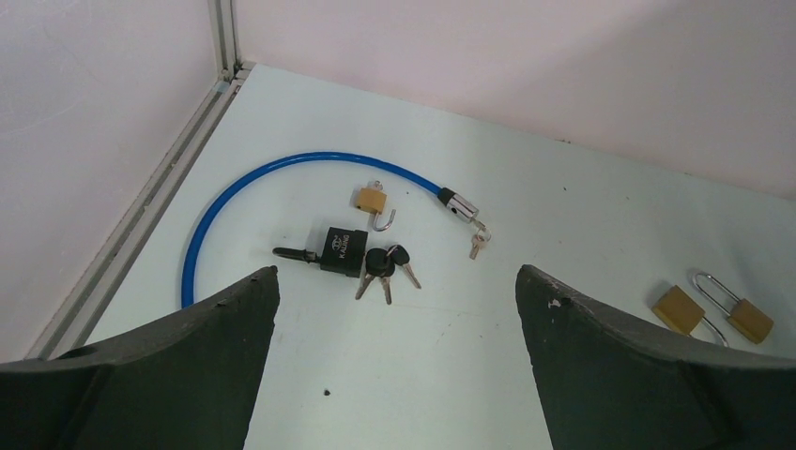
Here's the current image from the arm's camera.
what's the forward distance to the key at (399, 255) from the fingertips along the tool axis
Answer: 214 mm.
